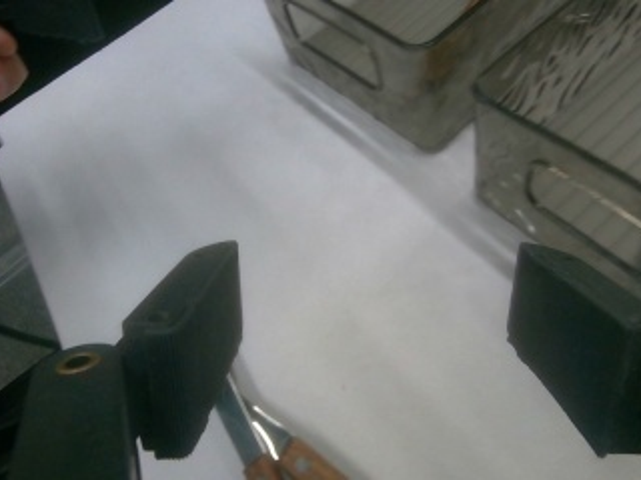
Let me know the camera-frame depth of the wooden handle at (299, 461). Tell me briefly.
Roughly 183 mm from the viewpoint.

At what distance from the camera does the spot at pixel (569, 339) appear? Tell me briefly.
Depth: 75 mm.

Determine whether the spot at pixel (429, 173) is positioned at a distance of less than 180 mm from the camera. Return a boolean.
false

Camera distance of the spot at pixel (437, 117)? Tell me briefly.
Around 226 mm.

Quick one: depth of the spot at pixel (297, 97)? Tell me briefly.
Depth: 303 mm.

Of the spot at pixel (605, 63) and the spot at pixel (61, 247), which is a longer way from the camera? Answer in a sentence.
It would be the spot at pixel (61, 247).

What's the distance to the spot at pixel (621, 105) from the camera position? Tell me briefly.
Approximately 229 mm.

